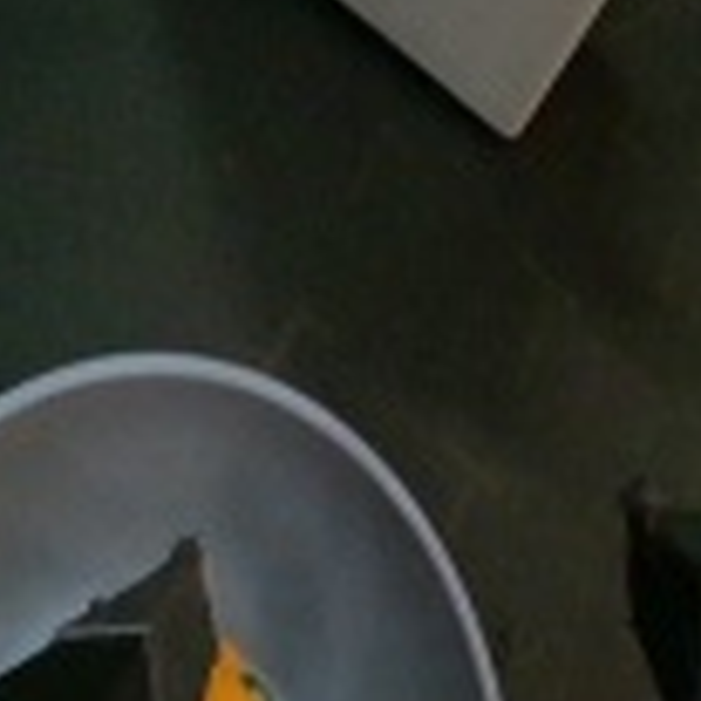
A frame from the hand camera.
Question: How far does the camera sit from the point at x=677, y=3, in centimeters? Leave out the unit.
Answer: 29.1

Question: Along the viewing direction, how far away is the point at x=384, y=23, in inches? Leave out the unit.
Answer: 10.4

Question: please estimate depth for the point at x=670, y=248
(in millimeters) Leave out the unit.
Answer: 276

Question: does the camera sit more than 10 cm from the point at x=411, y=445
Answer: Yes

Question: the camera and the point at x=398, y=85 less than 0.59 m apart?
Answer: Yes

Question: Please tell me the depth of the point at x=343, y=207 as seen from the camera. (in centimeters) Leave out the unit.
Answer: 26.1

